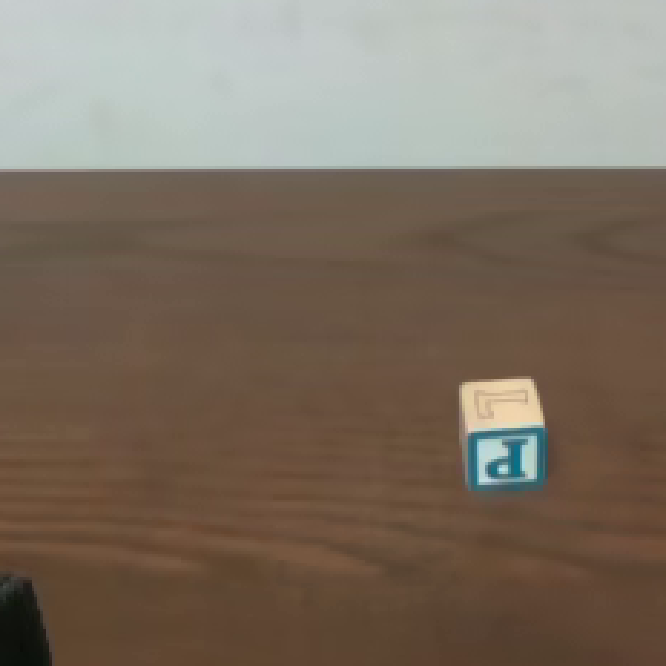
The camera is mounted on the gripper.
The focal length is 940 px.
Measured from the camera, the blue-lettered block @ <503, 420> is 14 inches away.
